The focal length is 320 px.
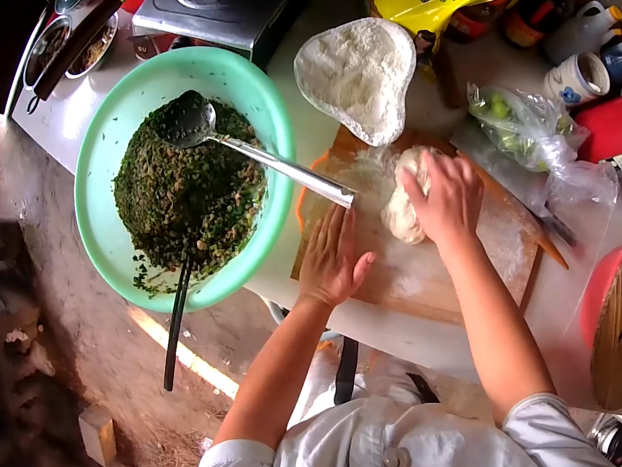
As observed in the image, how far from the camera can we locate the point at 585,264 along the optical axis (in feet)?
1.525

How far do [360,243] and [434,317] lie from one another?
17.3cm

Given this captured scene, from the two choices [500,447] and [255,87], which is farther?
[255,87]

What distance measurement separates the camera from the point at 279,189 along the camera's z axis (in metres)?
0.394

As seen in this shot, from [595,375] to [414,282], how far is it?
376mm

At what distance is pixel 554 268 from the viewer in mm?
470

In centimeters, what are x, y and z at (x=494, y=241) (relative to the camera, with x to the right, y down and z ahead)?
(29.9, 1.4, 45.8)

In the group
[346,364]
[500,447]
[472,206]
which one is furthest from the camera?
[346,364]

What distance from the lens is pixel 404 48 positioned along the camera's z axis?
0.405m

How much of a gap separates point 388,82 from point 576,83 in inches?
13.58

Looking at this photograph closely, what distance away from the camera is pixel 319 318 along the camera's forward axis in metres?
0.420

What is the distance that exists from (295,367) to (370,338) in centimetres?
18.8

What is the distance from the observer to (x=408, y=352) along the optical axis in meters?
0.492

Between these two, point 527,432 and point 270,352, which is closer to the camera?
point 527,432

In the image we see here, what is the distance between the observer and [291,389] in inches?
13.51

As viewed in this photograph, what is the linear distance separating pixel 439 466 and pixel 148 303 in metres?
0.403

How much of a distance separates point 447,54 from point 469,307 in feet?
1.422

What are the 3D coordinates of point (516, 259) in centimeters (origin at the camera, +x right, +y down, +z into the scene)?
(34.5, 4.7, 45.6)

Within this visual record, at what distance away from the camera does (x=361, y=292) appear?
494 mm

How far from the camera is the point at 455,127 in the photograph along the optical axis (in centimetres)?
46.5

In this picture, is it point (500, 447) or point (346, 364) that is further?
point (346, 364)

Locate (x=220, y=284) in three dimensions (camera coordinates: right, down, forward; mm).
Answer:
(-121, 65, 403)

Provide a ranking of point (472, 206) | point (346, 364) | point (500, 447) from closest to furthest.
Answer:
1. point (500, 447)
2. point (472, 206)
3. point (346, 364)
